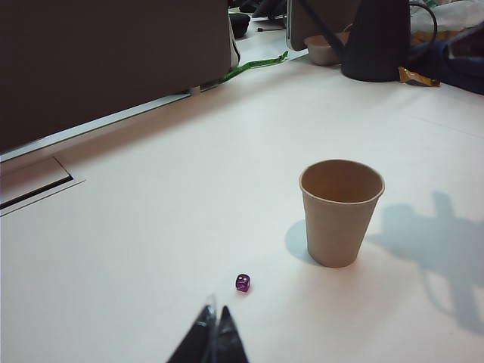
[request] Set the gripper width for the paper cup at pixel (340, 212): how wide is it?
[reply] 6.5 cm
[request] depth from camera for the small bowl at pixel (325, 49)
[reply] 84.6 cm
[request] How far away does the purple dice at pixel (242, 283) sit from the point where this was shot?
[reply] 33.2 cm
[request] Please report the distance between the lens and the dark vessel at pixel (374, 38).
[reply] 73.3 cm
